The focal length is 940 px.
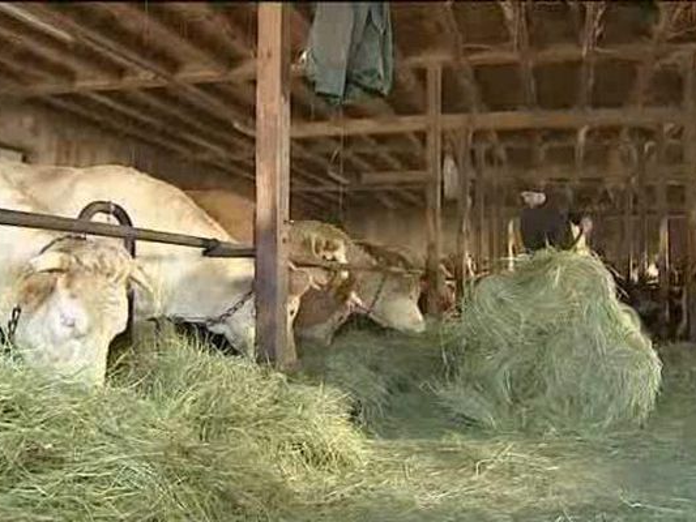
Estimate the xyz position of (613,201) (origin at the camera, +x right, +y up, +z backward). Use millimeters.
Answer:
(4189, 939, -14792)

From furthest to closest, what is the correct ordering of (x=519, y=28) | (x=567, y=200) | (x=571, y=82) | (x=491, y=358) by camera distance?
(x=567, y=200) > (x=571, y=82) > (x=519, y=28) > (x=491, y=358)

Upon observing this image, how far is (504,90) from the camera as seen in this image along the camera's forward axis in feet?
27.3

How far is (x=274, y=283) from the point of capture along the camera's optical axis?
12.0ft

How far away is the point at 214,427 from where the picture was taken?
2807mm

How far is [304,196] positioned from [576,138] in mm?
5911

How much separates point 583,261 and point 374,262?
12.2ft

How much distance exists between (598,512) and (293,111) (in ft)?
20.8

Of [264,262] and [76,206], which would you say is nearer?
[264,262]

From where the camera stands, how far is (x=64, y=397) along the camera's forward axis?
251 cm

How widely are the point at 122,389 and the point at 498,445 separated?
1441 mm

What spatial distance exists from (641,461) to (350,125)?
4.70 m

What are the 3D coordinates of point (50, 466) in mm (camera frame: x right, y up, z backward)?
(-689, -476, -2186)

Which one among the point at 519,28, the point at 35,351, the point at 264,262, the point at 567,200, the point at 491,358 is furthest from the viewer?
the point at 567,200

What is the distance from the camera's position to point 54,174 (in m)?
5.40

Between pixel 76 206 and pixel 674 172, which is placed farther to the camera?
pixel 674 172

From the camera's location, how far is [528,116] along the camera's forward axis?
7.46m

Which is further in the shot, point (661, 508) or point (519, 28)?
point (519, 28)

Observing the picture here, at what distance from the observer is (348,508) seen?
2530 mm

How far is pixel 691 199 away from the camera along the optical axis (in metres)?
7.37

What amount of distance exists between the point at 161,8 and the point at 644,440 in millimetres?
3180

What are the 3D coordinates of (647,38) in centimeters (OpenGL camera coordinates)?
(198, 147, -619)

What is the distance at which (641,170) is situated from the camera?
363 inches
